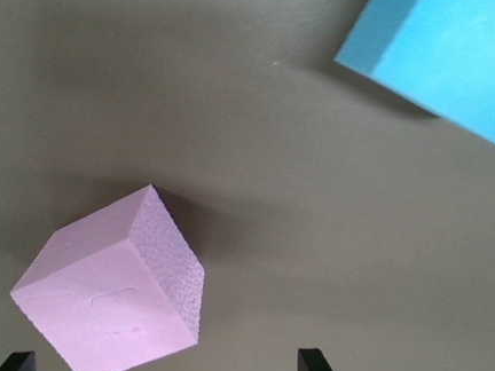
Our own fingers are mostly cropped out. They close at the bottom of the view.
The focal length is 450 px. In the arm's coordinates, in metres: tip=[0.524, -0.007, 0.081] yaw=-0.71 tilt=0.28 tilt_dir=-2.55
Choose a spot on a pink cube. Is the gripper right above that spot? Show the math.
Pink cube: pixel (110, 291)
Where the gripper would land: (174, 314)
Offset right in the picture ≈ -0.026 m
Offset up in the picture ≈ 0.010 m
Picture right, in the arm's axes = (cos(yaw), sin(yaw)) = (cos(-0.71), sin(-0.71)) = (0.758, -0.652)
Picture up, in the arm's axes = (-sin(yaw), cos(yaw)) = (0.652, 0.758)
Move = offset right × picture right + offset up × picture up = -0.026 × (0.758, -0.652) + 0.010 × (0.652, 0.758) = (-0.013, 0.025) m
Goal = tip + move = (0.524, -0.007) + (-0.013, 0.025) = (0.511, 0.018) m
Distance to move = √((-0.013)² + 0.025²) = 0.028 m
Lined up (within 0.02 m)? 0.028 ≥ 0.02, so no
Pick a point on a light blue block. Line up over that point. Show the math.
Light blue block: pixel (457, 31)
Where the gripper would land: (174, 314)
Offset right in the picture ≈ 0.094 m
Offset up in the picture ≈ 0.113 m
Picture right, in the arm's axes = (cos(yaw), sin(yaw)) = (cos(-0.71), sin(-0.71)) = (0.758, -0.652)
Picture up, in the arm's axes = (-sin(yaw), cos(yaw)) = (0.652, 0.758)
Move = offset right × picture right + offset up × picture up = 0.094 × (0.758, -0.652) + 0.113 × (0.652, 0.758) = (0.145, 0.024) m
Goal = tip + move = (0.524, -0.007) + (0.145, 0.024) = (0.669, 0.017) m
Distance to move = √(0.145² + 0.024²) = 0.147 m
Lined up before moving (within 0.02 m)? 0.147 ≥ 0.02, so no
